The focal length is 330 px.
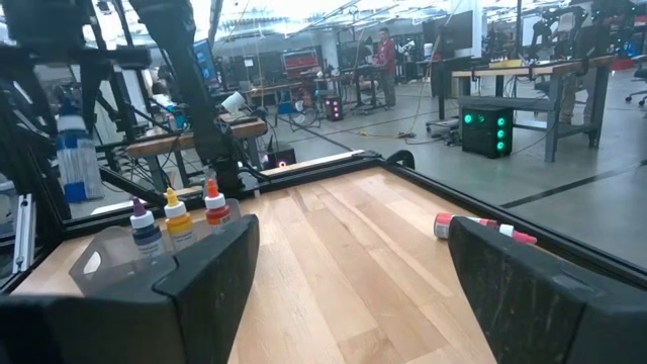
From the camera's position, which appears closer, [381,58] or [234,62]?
[234,62]

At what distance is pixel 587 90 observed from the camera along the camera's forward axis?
303.4 cm

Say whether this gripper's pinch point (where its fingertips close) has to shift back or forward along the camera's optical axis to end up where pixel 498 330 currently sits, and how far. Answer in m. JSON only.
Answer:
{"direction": "back", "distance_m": 0.027}

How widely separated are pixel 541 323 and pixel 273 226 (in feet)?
1.759

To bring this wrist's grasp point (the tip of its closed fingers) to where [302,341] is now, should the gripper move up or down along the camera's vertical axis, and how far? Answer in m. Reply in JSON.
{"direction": "down", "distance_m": 0.142}

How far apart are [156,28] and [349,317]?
0.560 m

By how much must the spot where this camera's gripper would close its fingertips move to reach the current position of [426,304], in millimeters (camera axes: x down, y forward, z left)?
(114, 239, -100)

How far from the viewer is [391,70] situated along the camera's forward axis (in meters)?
4.744

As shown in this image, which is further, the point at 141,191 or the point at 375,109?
the point at 375,109

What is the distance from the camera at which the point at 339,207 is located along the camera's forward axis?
0.622 metres

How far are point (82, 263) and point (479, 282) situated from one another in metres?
0.451

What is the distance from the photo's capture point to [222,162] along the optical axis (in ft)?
2.377

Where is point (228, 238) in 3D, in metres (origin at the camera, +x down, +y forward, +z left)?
(0.015, 0.087, 0.025)

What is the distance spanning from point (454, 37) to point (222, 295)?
145.73 inches

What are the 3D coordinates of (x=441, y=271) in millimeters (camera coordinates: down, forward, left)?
(110, 397, -145)

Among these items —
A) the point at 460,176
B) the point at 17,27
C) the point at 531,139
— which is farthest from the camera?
the point at 531,139

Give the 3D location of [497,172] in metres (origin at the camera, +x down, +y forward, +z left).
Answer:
(-0.075, 2.764, -1.489)

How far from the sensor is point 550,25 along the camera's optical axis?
2.692 metres

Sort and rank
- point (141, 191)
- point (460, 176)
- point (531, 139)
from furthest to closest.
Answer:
point (531, 139)
point (460, 176)
point (141, 191)

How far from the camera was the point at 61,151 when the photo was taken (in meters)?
0.345

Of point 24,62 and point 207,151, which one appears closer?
point 24,62

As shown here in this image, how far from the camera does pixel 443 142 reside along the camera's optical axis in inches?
149.21

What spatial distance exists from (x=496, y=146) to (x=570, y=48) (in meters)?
0.947

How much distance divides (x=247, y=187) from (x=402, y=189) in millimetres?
347

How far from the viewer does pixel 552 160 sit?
2843mm

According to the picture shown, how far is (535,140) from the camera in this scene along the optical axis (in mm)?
3412

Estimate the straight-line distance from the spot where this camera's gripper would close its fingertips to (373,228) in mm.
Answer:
426
